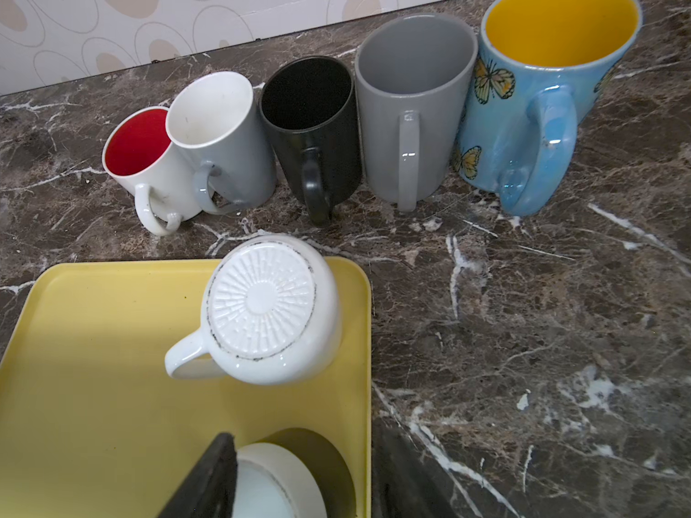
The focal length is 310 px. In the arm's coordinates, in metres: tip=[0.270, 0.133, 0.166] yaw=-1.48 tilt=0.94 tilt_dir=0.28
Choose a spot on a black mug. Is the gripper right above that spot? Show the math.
Black mug: at (308, 96)
Where the gripper would land: (355, 436)
Offset right in the picture ≈ -0.015 m
Offset up in the picture ≈ 0.264 m
Picture right, in the arm's axes = (cos(yaw), sin(yaw)) = (cos(-1.48), sin(-1.48)) = (0.091, -0.996)
Picture up, in the arm's axes = (-sin(yaw), cos(yaw)) = (0.996, 0.091)
Move = offset right · picture right + offset up · picture up = -0.015 · (0.091, -0.996) + 0.264 · (0.996, 0.091) = (0.262, 0.039) m
Goal = tip + move = (0.270, 0.133) + (0.262, 0.039) = (0.532, 0.172) m
Length of the move = √(0.262² + 0.039²) = 0.265 m
Lined up (within 0.02 m)? 0.265 ≥ 0.02, so no
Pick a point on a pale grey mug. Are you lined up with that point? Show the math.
Pale grey mug: at (415, 58)
Where the gripper would land: (355, 436)
Offset right in the picture ≈ 0.075 m
Offset up in the picture ≈ 0.250 m
Picture right, in the arm's axes = (cos(yaw), sin(yaw)) = (cos(-1.48), sin(-1.48)) = (0.091, -0.996)
Picture up, in the arm's axes = (-sin(yaw), cos(yaw)) = (0.996, 0.091)
Move = offset right · picture right + offset up · picture up = 0.075 · (0.091, -0.996) + 0.250 · (0.996, 0.091) = (0.256, -0.052) m
Goal = tip + move = (0.270, 0.133) + (0.256, -0.052) = (0.526, 0.081) m
Length of the move = √(0.256² + (-0.052)²) = 0.261 m
Lined up (within 0.02 m)? 0.261 ≥ 0.02, so no
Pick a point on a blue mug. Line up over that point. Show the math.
Blue mug: at (552, 46)
Where the gripper would land: (355, 436)
Offset right in the picture ≈ 0.171 m
Offset up in the picture ≈ 0.241 m
Picture right, in the arm's axes = (cos(yaw), sin(yaw)) = (cos(-1.48), sin(-1.48)) = (0.091, -0.996)
Picture up, in the arm's axes = (-sin(yaw), cos(yaw)) = (0.996, 0.091)
Move = offset right · picture right + offset up · picture up = 0.171 · (0.091, -0.996) + 0.241 · (0.996, 0.091) = (0.256, -0.148) m
Goal = tip + move = (0.270, 0.133) + (0.256, -0.148) = (0.526, -0.015) m
Length of the move = √(0.256² + (-0.148)²) = 0.296 m
Already lined up (within 0.02 m)? 0.296 ≥ 0.02, so no
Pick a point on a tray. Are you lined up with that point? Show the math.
Tray: at (89, 436)
Where the gripper would land: (355, 436)
Offset right in the picture ≈ -0.241 m
Offset up in the picture ≈ 0.000 m
Picture right, in the arm's axes = (cos(yaw), sin(yaw)) = (cos(-1.48), sin(-1.48)) = (0.091, -0.996)
Picture up, in the arm's axes = (-sin(yaw), cos(yaw)) = (0.996, 0.091)
Move = offset right · picture right + offset up · picture up = -0.241 · (0.091, -0.996) + 0.000 · (0.996, 0.091) = (-0.022, 0.240) m
Goal = tip + move = (0.270, 0.133) + (-0.022, 0.240) = (0.248, 0.373) m
Length of the move = √((-0.022)² + 0.240²) = 0.241 m
Lined up (within 0.02 m)? 0.241 ≥ 0.02, so no
